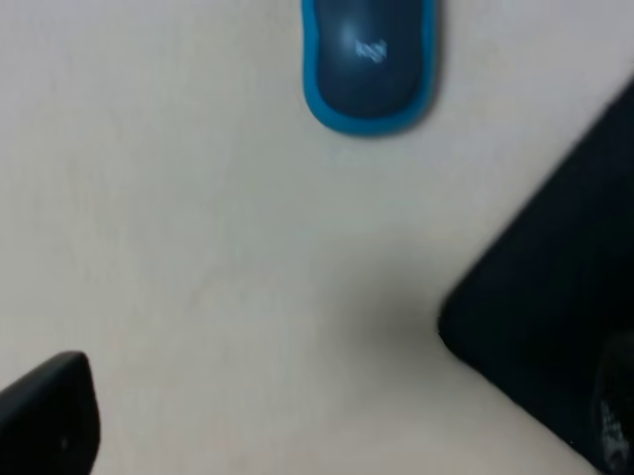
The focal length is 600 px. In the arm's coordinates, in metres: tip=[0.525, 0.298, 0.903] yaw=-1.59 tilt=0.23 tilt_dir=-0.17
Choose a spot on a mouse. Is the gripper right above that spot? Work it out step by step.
Mouse: at (370, 49)
Where the gripper would land: (315, 244)
Gap right in the image ≈ 0.021 m
Gap up in the image ≈ 0.083 m
Image right, in the arm's axes = (cos(yaw), sin(yaw)) = (cos(-1.59), sin(-1.59)) = (-0.019, -1.000)
Image up, in the arm's axes = (-sin(yaw), cos(yaw)) = (1.000, -0.019)
Move = gap right × image right + gap up × image up = 0.021 × (-0.019, -1.000) + 0.083 × (1.000, -0.019) = (0.083, -0.023) m
Target = tip + move = (0.525, 0.298) + (0.083, -0.023) = (0.608, 0.275) m
Distance to move = √(0.083² + (-0.023)²) = 0.086 m
Lined up (within 0.02 m)? 0.086 ≥ 0.02, so no
